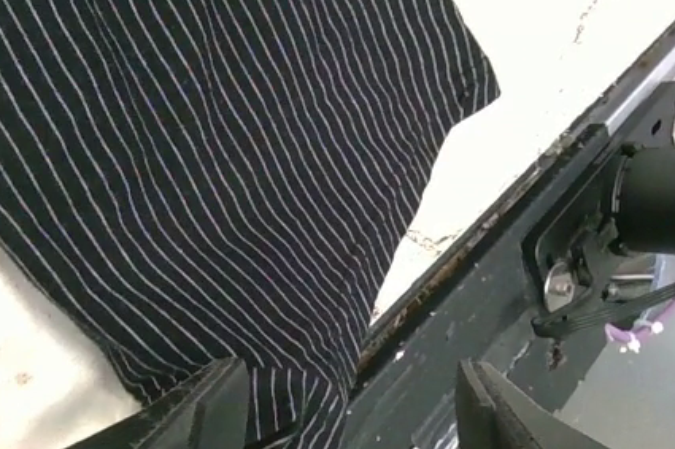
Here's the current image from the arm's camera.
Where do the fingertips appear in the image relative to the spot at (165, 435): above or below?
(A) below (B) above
B
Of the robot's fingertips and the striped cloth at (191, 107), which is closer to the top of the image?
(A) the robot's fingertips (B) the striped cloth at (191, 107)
B
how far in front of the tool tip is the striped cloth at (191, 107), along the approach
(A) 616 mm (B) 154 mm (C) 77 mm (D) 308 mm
C
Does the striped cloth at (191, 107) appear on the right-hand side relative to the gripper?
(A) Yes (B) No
B
